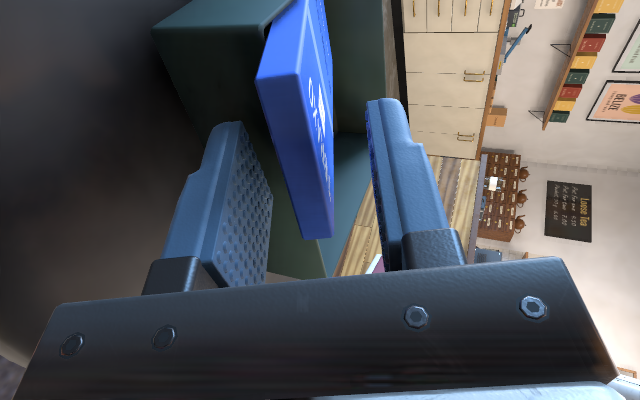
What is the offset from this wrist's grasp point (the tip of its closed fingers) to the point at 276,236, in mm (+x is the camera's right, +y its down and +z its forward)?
(-18, 32, 46)

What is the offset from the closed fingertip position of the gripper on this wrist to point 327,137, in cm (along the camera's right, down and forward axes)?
(0.5, -0.8, 1.0)

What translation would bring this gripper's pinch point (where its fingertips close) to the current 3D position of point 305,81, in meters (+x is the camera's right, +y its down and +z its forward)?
(-0.002, -0.015, -0.034)

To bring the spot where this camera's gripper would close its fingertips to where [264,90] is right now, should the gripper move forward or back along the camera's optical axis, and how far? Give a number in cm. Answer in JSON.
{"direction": "back", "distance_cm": 4.1}

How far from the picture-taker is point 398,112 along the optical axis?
0.107m

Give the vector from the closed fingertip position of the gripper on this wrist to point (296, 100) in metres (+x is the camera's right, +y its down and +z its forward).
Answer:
(-0.004, -0.009, -0.039)

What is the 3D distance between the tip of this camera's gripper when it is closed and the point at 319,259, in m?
0.064

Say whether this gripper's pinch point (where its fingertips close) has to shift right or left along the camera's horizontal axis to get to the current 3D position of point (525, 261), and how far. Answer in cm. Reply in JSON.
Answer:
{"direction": "right", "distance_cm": 3.7}

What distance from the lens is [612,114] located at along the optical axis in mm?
4151

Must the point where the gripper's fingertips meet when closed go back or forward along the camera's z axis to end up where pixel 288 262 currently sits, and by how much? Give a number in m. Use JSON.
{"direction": "forward", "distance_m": 0.059}

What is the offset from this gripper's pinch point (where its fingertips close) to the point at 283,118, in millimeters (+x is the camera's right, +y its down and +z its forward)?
(-7, -5, -35)

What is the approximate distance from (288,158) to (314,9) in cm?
7.1

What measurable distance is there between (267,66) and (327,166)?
46mm

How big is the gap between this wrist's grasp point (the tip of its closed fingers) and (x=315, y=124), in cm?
2.4

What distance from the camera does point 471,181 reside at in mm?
2555

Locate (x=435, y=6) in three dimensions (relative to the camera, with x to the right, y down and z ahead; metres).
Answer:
(0.903, -1.512, 2.979)

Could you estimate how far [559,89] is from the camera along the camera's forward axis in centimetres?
383.3

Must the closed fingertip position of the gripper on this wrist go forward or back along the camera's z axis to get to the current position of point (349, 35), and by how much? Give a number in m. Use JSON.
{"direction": "forward", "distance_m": 0.100}

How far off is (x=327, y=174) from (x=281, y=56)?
0.143ft

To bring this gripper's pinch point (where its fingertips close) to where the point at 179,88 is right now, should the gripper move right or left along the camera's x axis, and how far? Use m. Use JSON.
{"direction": "left", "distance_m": 0.046}
